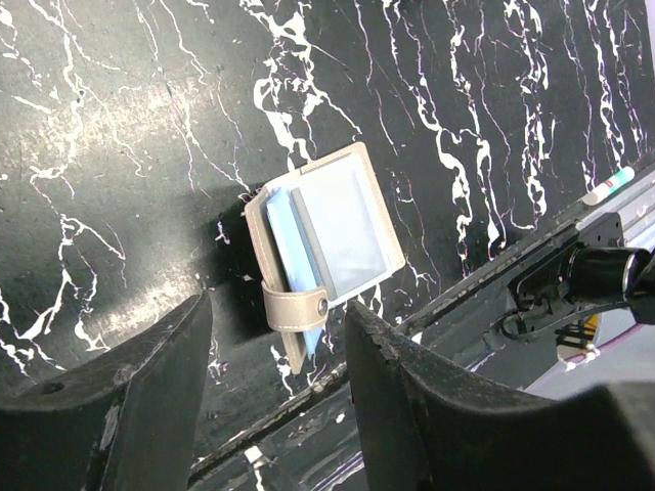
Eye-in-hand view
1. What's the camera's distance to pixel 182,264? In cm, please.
26.9 cm
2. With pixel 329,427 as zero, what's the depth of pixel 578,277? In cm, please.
13.1 cm
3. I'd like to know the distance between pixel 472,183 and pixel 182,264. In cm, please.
27.2 cm
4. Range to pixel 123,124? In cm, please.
24.5 cm
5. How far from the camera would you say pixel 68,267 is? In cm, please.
23.2 cm
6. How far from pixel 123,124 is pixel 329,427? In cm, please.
26.1 cm
